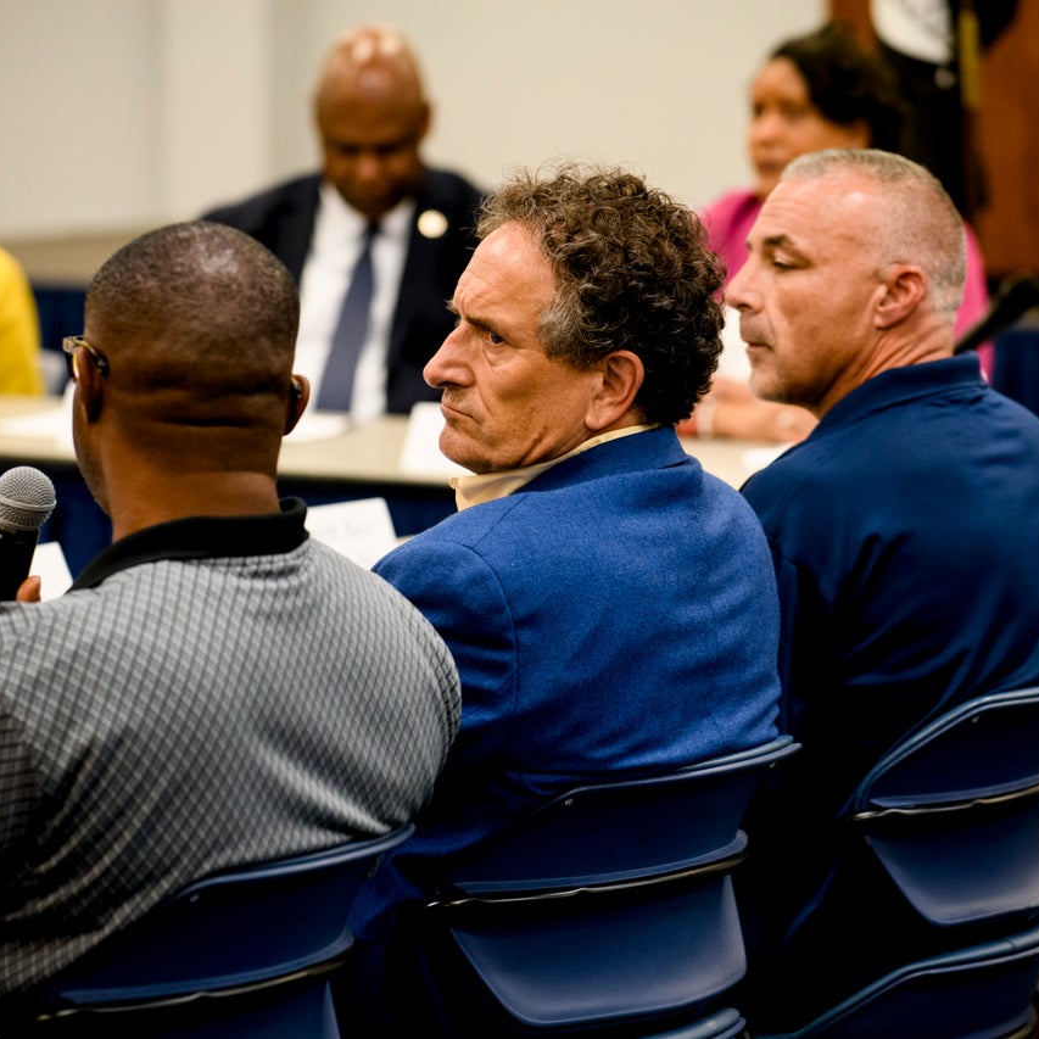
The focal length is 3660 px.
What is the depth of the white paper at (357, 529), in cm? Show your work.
Edges: (306, 529), (394, 530)
Real size ≈ 11.2 cm
Size in pixels = √((394 - 306)² + (530 - 529)²) = 88 px
Distance = focal length × real size / size in pixels = 3660 × 11.2 / 88 = 465.8 cm
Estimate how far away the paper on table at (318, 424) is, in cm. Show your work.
Edges: (285, 436), (349, 429)
Real size ≈ 13.9 cm
Size in pixels = √((349 - 285)² + (436 - 429)²) = 64 px
Distance = focal length × real size / size in pixels = 3660 × 13.9 / 64 = 794.9 cm
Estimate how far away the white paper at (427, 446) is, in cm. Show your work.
Edges: (436, 403), (436, 478)
Real size ≈ 14.2 cm
Size in pixels = 478 - 403 = 75 px
Distance = focal length × real size / size in pixels = 3660 × 14.2 / 75 = 693.0 cm
